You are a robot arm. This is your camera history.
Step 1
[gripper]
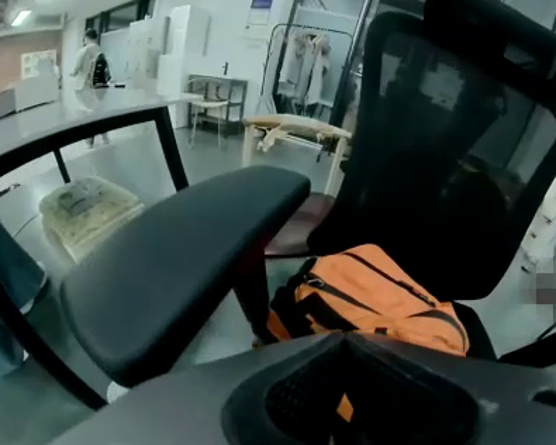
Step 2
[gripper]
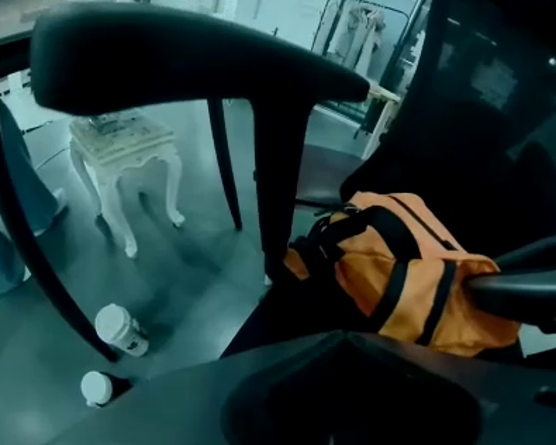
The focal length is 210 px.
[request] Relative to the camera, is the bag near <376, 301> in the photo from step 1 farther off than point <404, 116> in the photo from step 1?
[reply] No.
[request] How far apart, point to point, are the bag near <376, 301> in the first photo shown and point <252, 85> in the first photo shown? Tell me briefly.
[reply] approx 313.8 cm
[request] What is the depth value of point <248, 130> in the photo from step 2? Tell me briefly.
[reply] Around 186.8 cm.
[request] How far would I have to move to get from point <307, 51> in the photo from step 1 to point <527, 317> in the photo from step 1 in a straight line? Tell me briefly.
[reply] Just about 333.1 cm.
